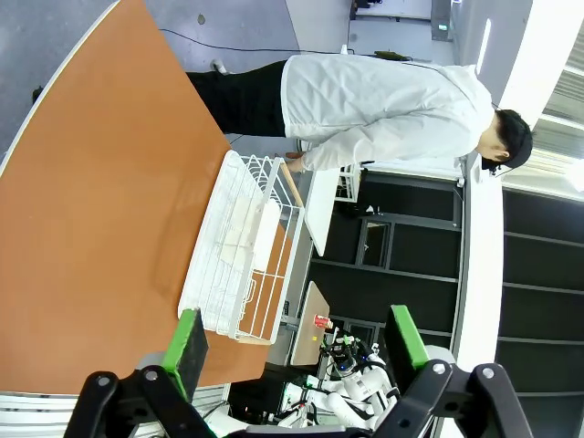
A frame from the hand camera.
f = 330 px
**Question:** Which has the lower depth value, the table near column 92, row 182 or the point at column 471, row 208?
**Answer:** The table near column 92, row 182.

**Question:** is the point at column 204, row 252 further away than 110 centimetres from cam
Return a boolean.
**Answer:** False

